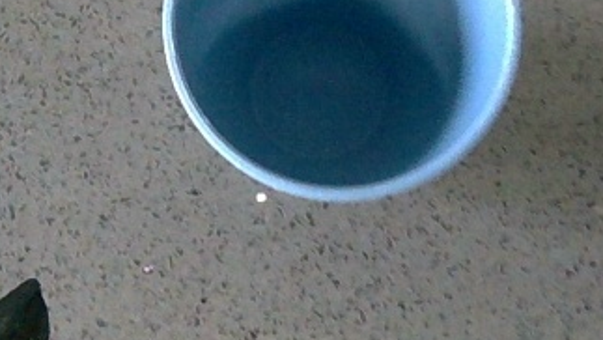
if the hand moves 30 centimeters straight ahead, does it still fall short of the cup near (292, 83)
Answer yes or no.

no

How much lateral travel brings the tool tip in line with the cup? Answer in a sentence.

Compared with the fingertips, the cup sits off to the side by 0.3 centimeters to the left.

